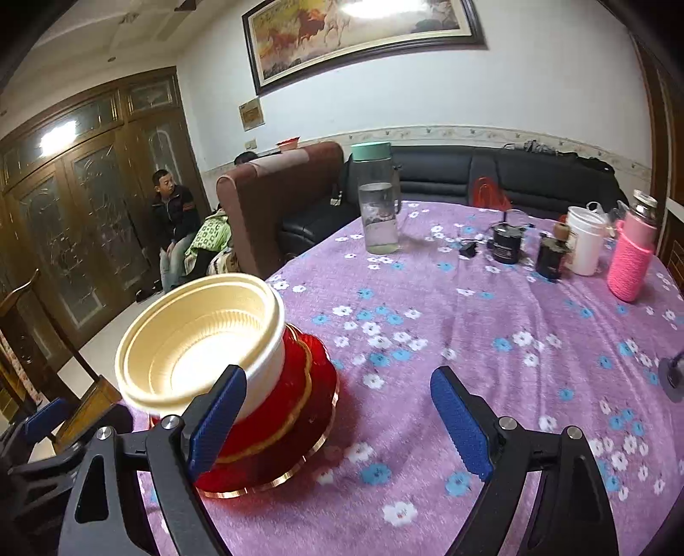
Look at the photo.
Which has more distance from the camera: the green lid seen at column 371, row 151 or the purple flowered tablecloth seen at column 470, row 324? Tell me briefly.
Farther: the green lid
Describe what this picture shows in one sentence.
A two-jawed gripper is held over a table with a purple floral cloth, with cream bowls on red plates at the left, bottles and small containers towards the back, and a person sitting near wooden doors in the background.
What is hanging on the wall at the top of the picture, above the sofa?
A framed picture of horses
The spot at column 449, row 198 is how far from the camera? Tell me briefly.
1308 millimeters, roughly.
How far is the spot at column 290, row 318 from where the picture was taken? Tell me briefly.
Roughly 373 millimeters from the viewpoint.
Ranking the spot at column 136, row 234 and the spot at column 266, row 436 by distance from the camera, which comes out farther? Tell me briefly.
The spot at column 136, row 234.
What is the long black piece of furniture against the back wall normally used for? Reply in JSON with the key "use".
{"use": "sitting on"}
